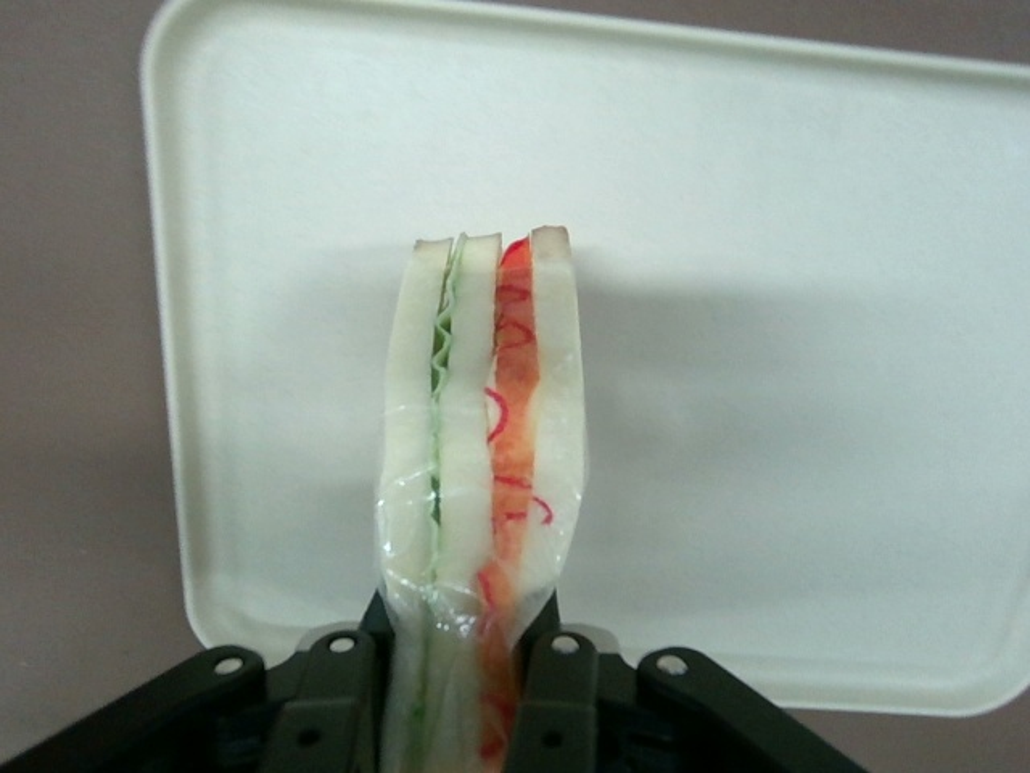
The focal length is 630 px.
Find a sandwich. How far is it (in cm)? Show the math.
Position in the image: (478, 483)
Edge pixels: (377, 500), (580, 500)
Size in the image = 580 - 377 = 203 px
Physical size ≈ 4.2 cm
Distance = focal length * physical size / size in the image = 630 * 4.2 / 203 = 13.0 cm
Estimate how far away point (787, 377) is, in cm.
24.5
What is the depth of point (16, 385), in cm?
23.9
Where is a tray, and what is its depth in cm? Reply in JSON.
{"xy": [805, 324], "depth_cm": 23.8}
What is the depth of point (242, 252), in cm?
22.4
